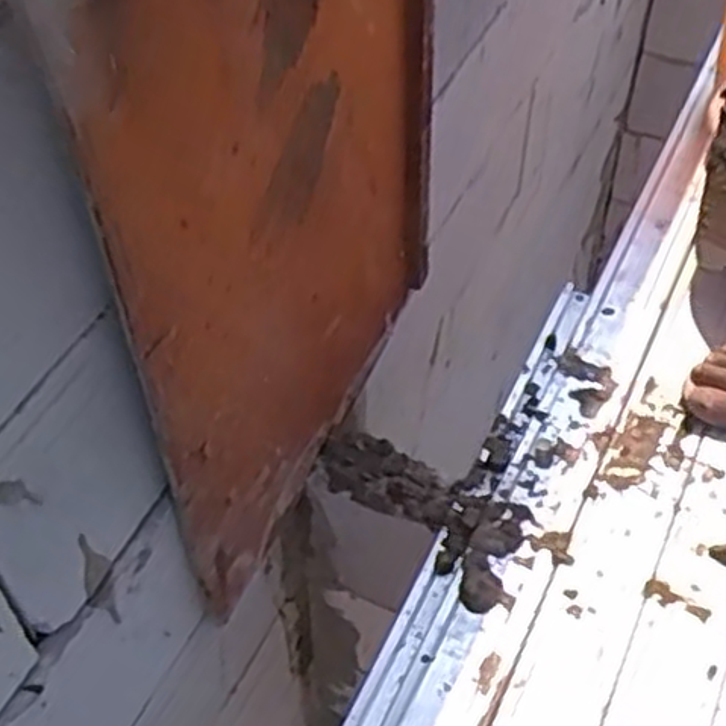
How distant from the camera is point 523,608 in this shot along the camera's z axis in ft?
2.767

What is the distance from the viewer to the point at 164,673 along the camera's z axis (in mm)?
878

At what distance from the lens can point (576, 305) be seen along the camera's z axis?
111.5 centimetres

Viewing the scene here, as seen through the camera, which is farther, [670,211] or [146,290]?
[670,211]

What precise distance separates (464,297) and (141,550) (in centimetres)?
83.6

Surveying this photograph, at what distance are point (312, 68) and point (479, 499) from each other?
419 mm

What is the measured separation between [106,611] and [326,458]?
34.7 cm

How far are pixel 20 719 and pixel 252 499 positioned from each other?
11.46 inches

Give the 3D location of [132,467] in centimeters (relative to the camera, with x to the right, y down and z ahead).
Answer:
(-16.7, 7.7, 71.1)

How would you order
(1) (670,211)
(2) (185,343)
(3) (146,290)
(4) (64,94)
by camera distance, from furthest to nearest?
(1) (670,211)
(2) (185,343)
(3) (146,290)
(4) (64,94)

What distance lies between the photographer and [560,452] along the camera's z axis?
955 mm

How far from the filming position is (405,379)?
54.18 inches

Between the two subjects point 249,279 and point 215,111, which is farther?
point 249,279

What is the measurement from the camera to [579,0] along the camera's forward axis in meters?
1.493

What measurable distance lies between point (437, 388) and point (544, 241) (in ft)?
1.927

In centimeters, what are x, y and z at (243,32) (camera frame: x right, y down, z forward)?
(-7.5, -20.3, 62.8)

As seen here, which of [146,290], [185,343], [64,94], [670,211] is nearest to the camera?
[64,94]

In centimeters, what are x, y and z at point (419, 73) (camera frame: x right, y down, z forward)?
(5.0, -26.3, 93.5)

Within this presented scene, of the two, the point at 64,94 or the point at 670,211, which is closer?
the point at 64,94

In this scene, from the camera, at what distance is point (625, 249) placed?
113.4 centimetres

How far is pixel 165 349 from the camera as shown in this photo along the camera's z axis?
64.6cm

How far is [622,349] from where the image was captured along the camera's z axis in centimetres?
103.9

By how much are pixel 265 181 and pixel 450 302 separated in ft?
2.451
